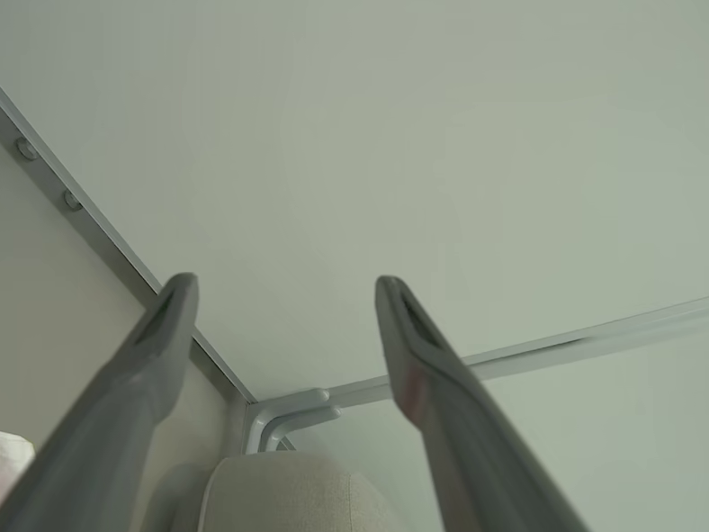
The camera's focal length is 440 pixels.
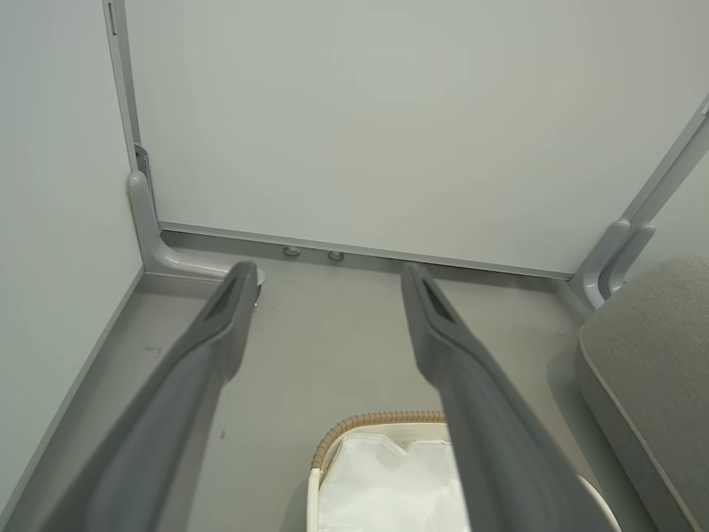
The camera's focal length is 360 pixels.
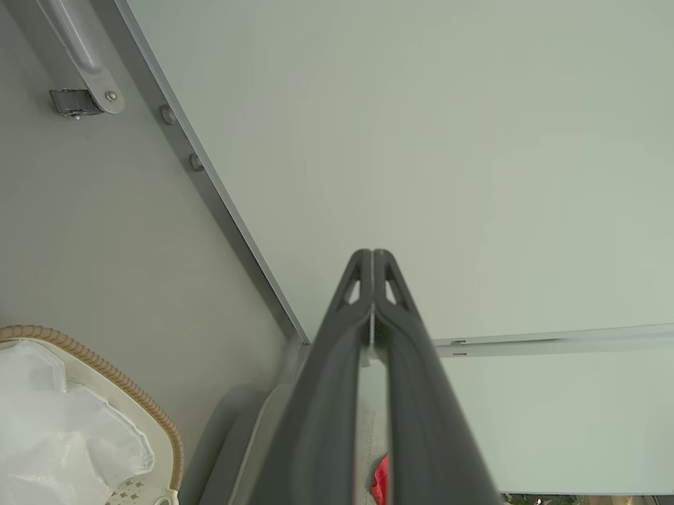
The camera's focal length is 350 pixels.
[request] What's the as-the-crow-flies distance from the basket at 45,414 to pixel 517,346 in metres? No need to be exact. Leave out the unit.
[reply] 0.85
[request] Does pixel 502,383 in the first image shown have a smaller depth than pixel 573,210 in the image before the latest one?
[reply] no
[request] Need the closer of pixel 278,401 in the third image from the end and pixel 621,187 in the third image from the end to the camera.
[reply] pixel 621,187 in the third image from the end
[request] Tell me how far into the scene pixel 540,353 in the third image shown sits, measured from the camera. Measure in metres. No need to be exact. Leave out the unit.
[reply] 0.76
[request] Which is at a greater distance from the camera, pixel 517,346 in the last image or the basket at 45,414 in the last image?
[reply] pixel 517,346 in the last image
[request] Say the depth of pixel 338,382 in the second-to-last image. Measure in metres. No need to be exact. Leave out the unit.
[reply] 0.60
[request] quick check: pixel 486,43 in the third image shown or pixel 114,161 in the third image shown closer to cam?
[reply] pixel 486,43 in the third image shown
